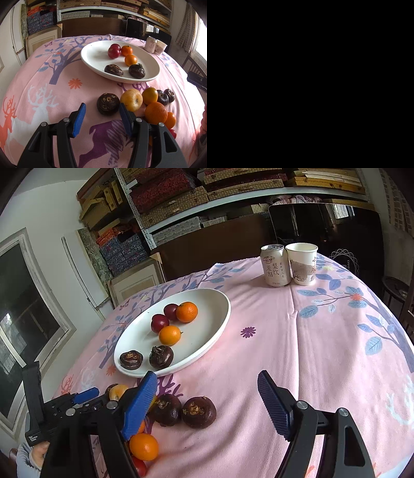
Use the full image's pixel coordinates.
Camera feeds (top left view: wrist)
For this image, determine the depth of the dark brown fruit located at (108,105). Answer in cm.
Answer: 12.5 centimetres
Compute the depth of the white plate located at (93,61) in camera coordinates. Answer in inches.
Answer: 9.1 inches
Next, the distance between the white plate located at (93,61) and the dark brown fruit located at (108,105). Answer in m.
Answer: 0.155 metres
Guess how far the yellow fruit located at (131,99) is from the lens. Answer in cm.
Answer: 11.9 centimetres
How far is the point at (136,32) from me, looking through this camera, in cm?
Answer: 85.3 centimetres
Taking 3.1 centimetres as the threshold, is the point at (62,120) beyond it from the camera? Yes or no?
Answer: Yes
